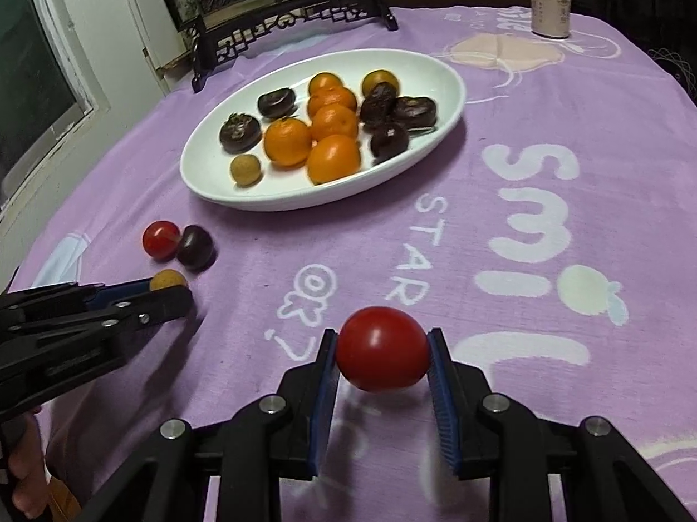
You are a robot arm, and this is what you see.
Query: Would a gripper starting at the right edge of the image have less or more risk of hitting the dark purple fruit seen at (240, 132) than one at the left edge?
Result: less
Query: On which side should I place a label so it stays clear of the dark purple fruit seen at (240, 132), left or right?
Result: right
Query: For the shortest reach from an image edge to the purple cloth seen at (592, 249), should the arm enter from the left or right edge?
Result: right
Query: Considering only the red tomato seen at (382, 350) and the dark purple fruit seen at (240, 132), is the dark purple fruit seen at (240, 132) in the background or the foreground?
Result: the background
